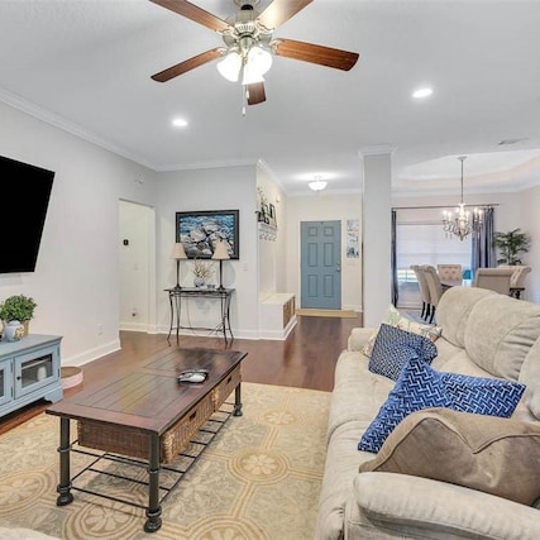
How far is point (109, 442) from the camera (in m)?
1.804
